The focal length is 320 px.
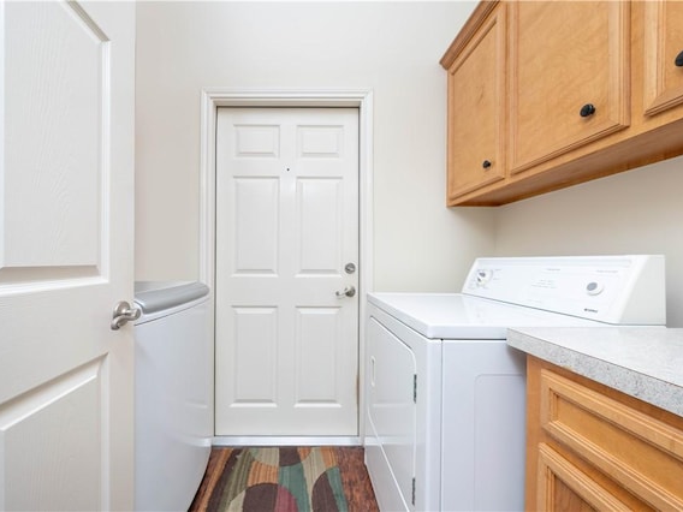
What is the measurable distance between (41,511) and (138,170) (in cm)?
170

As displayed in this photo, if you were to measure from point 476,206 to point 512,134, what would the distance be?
2.27 ft

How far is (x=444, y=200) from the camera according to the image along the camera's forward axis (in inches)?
74.5

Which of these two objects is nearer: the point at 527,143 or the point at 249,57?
the point at 527,143

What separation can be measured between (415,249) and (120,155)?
4.91ft

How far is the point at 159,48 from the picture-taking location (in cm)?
182

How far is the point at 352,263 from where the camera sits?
75.6 inches

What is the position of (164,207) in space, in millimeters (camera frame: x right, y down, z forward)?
(-1028, -282, 1824)

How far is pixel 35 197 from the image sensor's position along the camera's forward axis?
57 cm

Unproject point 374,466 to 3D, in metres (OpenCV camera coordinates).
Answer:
(0.15, 0.97, 1.45)

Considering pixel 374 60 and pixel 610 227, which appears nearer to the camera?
pixel 610 227

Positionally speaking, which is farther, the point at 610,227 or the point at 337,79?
the point at 337,79

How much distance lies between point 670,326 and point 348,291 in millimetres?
1347

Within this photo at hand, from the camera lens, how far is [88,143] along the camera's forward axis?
69 cm

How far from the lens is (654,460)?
48 cm

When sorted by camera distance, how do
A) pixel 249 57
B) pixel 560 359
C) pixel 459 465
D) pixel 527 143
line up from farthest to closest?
pixel 249 57
pixel 527 143
pixel 459 465
pixel 560 359

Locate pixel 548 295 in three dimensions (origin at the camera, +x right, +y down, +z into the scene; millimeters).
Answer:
(713, 135, 1090)

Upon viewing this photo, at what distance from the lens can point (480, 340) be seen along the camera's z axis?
0.84 meters

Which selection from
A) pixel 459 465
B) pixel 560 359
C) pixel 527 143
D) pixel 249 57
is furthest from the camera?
pixel 249 57

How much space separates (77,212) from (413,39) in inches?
76.4

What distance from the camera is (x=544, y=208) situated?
4.99 feet

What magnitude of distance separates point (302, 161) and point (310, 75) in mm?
494

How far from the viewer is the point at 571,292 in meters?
1.02
